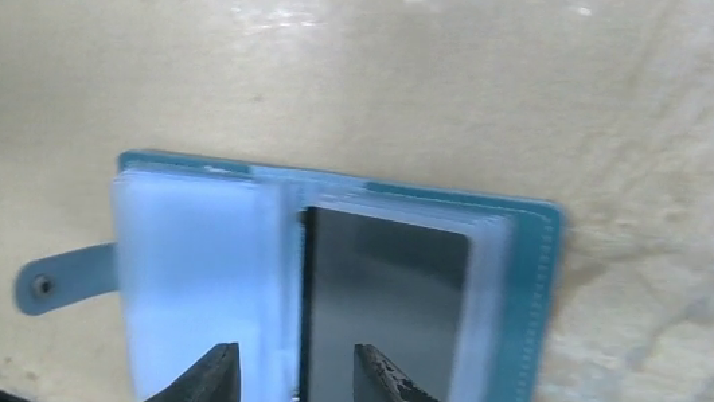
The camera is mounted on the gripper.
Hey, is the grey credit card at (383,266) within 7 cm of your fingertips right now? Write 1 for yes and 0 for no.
1
